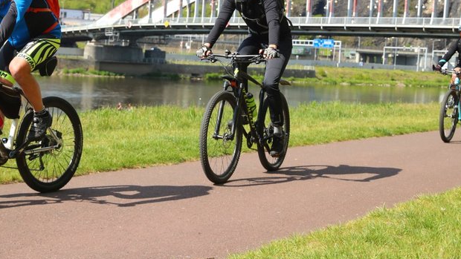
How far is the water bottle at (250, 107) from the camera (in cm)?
560.2
